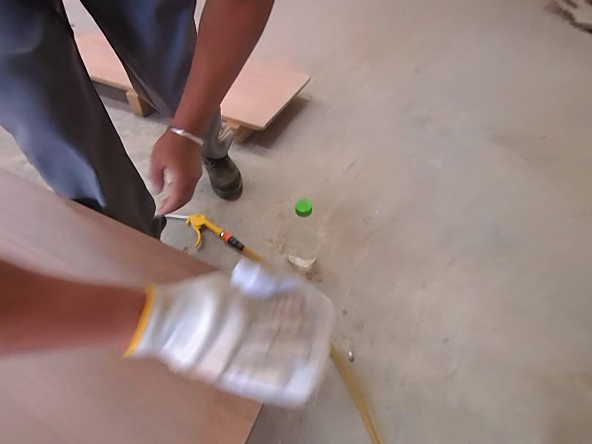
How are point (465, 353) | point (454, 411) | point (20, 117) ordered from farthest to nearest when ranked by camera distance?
point (465, 353), point (454, 411), point (20, 117)

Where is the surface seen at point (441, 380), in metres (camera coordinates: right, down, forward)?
(0.324, 0.351, 0.615)

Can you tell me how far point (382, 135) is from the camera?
1.382 m

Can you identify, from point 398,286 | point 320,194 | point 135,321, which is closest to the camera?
point 135,321

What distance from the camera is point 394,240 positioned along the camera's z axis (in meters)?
0.865

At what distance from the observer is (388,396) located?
58.6 cm

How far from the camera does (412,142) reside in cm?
130.1

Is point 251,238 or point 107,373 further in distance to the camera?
point 251,238

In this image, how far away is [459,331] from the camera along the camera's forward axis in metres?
0.696

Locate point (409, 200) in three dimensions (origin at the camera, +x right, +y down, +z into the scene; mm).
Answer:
(410, -79, 1001)

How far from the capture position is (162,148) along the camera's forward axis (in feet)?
1.475

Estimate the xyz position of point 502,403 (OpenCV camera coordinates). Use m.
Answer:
(0.441, 0.387, 0.592)

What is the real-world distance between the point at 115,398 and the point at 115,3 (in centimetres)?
58.4

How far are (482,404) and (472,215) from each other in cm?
64.3

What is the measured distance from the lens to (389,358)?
63.3cm

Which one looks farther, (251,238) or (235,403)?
(251,238)

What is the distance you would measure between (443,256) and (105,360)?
88.0cm

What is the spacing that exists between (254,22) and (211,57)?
8.4cm

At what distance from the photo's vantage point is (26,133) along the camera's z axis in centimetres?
38.3

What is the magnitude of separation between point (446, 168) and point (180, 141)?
3.444 ft

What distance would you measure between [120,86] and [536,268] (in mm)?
1689

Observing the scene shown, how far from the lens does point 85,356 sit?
12.41 inches

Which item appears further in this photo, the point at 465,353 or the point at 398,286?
the point at 398,286
